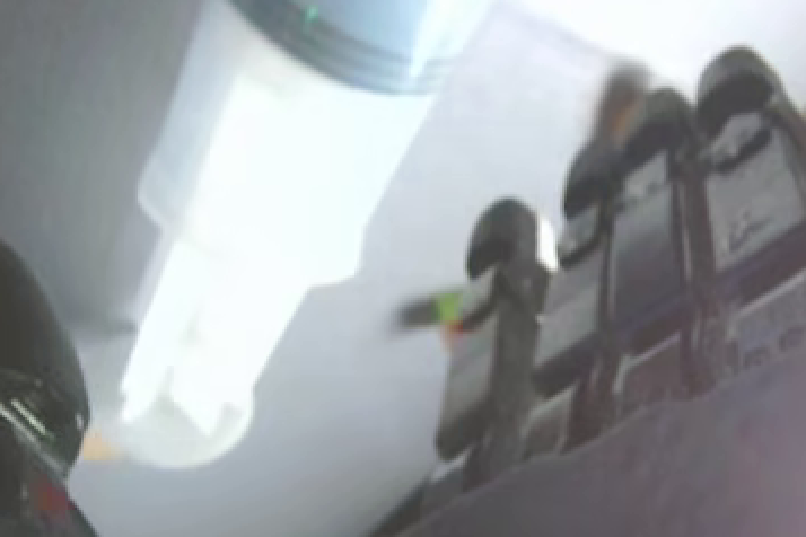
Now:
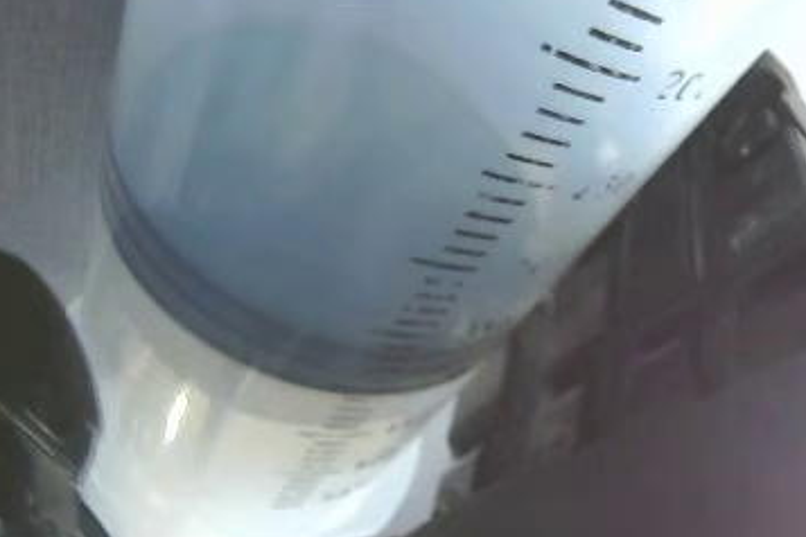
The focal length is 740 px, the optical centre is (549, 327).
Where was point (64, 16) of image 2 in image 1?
out of view
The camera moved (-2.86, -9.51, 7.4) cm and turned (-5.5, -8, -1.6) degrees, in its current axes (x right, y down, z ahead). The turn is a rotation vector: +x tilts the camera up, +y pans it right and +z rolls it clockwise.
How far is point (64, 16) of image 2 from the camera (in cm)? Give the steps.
Same point in image 1: out of view, so can't triangulate
Depth by eye ~ 12.2 cm
